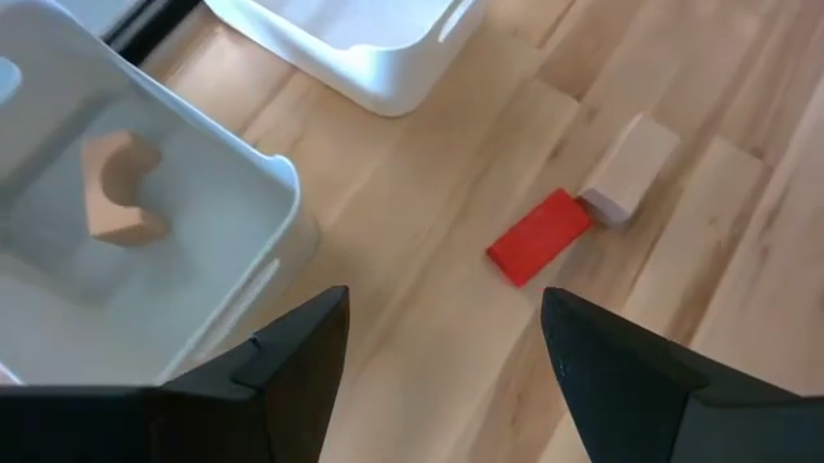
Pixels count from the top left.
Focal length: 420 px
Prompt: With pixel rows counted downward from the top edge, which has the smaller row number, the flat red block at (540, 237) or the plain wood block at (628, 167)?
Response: the plain wood block

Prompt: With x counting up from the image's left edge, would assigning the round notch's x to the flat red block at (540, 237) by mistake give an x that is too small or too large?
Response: too small

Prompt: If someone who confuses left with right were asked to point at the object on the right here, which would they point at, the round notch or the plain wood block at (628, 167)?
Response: the round notch

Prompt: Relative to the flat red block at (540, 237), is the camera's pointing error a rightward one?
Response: no

